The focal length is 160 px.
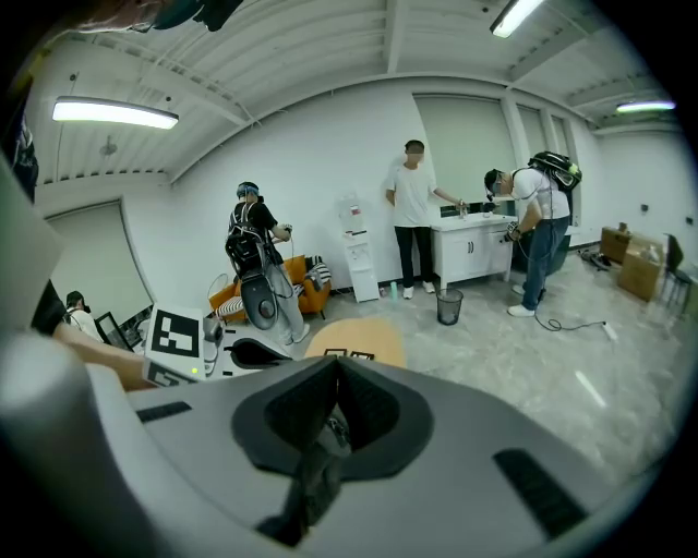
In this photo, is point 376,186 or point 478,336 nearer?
point 478,336

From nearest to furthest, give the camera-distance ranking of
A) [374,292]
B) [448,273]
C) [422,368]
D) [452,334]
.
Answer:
[422,368]
[452,334]
[448,273]
[374,292]

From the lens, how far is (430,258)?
172.9 cm

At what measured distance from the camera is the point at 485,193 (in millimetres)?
1616

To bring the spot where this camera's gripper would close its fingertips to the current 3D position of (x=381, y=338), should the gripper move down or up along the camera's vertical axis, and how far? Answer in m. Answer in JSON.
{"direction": "down", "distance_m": 0.242}

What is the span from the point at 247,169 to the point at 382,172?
1.694m

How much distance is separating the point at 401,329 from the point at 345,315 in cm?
64.1

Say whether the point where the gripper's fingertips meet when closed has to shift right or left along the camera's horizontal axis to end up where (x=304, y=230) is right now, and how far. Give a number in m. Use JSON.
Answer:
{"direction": "left", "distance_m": 0.469}

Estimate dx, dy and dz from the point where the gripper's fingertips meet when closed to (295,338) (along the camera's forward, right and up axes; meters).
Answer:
(1.418, -0.464, -0.529)

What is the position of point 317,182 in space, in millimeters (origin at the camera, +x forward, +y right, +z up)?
(1741, -294, 1115)

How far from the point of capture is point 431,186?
1.565 meters

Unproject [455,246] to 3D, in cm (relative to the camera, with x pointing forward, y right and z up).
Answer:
(141.9, 109.4, 31.3)

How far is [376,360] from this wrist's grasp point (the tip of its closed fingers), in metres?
0.648

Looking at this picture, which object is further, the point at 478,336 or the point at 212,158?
the point at 212,158

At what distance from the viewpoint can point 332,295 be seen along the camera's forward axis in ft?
7.489

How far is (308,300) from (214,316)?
2.132 m

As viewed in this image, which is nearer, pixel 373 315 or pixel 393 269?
pixel 373 315

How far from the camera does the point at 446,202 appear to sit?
1.721 m

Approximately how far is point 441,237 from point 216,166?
9.800 feet

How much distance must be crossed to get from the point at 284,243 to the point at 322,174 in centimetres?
96.7

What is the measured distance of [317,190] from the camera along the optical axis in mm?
1775

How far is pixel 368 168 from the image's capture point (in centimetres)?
163.1

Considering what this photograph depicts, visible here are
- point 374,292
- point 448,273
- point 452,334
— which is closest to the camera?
point 452,334

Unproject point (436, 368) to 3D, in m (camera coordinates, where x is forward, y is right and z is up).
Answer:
(0.908, 0.604, -0.584)

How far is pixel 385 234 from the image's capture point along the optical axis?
1.891 m

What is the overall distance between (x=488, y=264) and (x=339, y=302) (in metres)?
1.768

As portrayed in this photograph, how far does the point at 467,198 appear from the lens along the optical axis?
1687 mm
